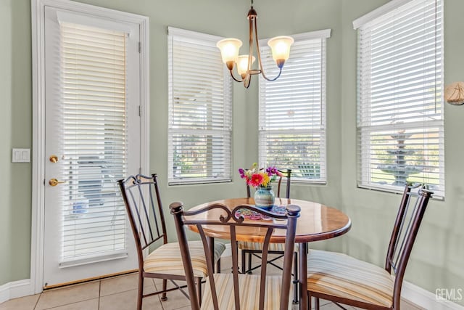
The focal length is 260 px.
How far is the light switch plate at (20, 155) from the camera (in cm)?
221.9
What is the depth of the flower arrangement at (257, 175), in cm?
180.4
